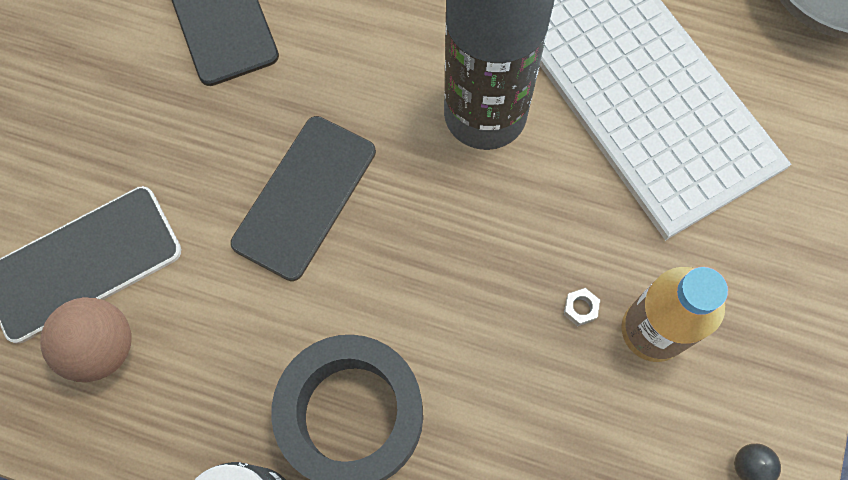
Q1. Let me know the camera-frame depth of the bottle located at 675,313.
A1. 562 millimeters

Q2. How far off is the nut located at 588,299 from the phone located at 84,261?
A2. 426 millimeters

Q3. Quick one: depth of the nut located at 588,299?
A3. 669 millimeters

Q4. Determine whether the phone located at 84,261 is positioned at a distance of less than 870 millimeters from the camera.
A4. Yep

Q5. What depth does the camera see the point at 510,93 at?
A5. 628 millimeters

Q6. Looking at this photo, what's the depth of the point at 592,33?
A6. 738 millimeters

